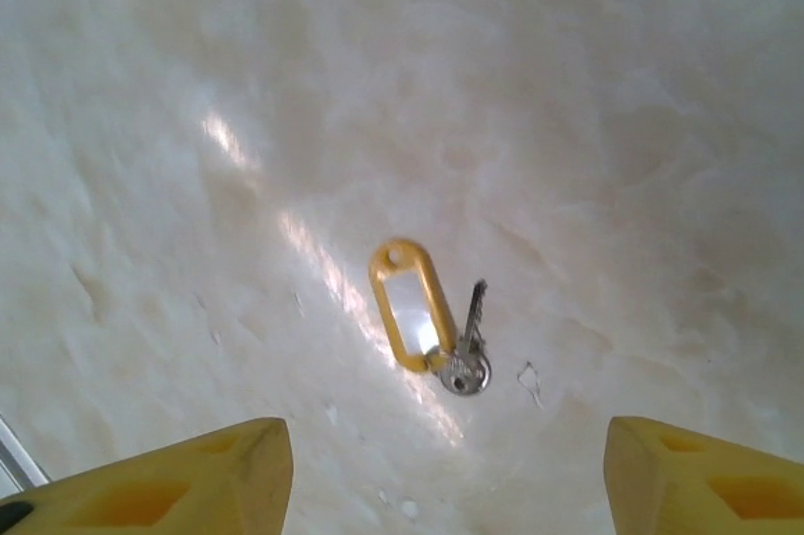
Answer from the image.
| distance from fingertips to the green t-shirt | Green t-shirt not visible |
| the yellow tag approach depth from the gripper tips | 10 cm |
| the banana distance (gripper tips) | Not visible |
